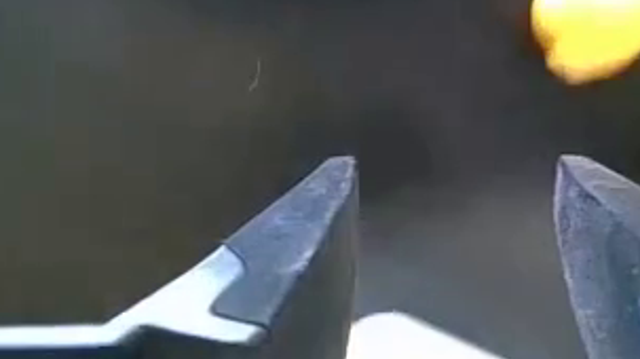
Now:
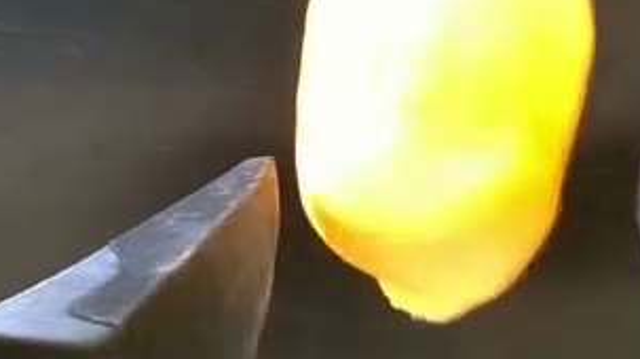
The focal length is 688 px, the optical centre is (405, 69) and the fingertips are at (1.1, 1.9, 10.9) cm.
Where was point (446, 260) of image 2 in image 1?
[595, 32]
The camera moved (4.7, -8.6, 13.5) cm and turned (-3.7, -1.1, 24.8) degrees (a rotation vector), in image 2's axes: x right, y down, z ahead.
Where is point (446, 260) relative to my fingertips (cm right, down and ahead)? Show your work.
In image 1: (595, 32)
Lens distortion: small
Corrected for the turn = (595, 32) rotated by (3.7, 1.1, -24.8) degrees = (568, -92)
Shift in y = -92 - 260 = -352 px
Pixels from centre = -92 - 69 = -161 px
Depth = (focal length * move down - pixels from centre * move ahead) / shift = (688 * (-8.6) - (-161) * 13.5) / (-352) = (-5916.8 - (-2173.5)) / (-352) = -3743.3 / (-352) = 10.6 cm
Right of the camera = (x - centre x) * depth / focal length = (446 - 405) * 10.6 / 688 = 0.6 cm
Down from the camera = (y - centre y) * depth / focal length = (260 - 69) * 10.6 / 688 = 2.9 cm
From the fingertips = (right, down, depth) - fingertips = (0.6, 2.9, 10.6) - (1.1, 1.9, 10.9) = (-0.5, 1.0, -0.3) cm
Would closing now pinch that exact spot? yes
